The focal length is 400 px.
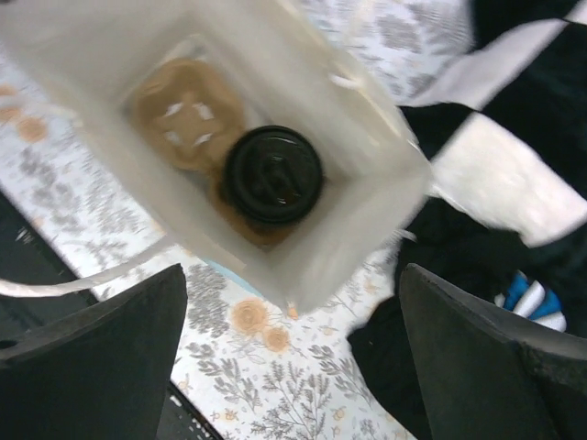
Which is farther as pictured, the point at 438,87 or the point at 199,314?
the point at 438,87

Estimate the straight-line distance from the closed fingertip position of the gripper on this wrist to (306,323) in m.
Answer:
0.346

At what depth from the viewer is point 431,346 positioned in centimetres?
11.4

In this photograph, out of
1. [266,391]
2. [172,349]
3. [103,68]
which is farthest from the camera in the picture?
[266,391]

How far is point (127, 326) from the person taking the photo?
3.83 inches

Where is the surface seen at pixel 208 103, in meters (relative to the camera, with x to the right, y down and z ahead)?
(-0.087, -0.120, 0.407)

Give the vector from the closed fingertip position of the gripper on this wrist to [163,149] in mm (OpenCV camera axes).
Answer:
(-131, -91, 255)

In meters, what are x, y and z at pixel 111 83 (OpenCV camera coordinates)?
(-0.161, -0.121, 0.351)

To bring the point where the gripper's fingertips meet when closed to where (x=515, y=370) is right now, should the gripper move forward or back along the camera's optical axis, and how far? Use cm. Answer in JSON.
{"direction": "back", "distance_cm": 7.9}

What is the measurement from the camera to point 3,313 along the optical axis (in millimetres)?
401

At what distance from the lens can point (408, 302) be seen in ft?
0.451

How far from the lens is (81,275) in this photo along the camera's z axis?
0.426 metres

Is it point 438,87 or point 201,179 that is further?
point 438,87

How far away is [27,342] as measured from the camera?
79 millimetres

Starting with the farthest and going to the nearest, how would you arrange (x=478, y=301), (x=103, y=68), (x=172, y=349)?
(x=103, y=68), (x=172, y=349), (x=478, y=301)

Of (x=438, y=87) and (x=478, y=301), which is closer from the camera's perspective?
(x=478, y=301)

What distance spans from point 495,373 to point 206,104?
0.385 m

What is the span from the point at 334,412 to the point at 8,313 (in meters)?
0.374

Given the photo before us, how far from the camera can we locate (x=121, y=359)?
0.093 meters

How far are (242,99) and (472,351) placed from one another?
1.202 ft

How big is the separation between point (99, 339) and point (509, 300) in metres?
0.467

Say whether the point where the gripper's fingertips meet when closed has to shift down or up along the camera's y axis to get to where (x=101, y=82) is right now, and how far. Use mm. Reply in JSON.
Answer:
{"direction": "up", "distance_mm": 137}

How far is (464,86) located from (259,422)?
0.444 meters

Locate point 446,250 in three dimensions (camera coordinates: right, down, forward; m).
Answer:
(0.183, 0.037, 0.472)

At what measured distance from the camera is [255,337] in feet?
1.515

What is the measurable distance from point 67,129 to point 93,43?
18.5 cm

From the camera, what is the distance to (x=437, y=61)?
57.1 centimetres
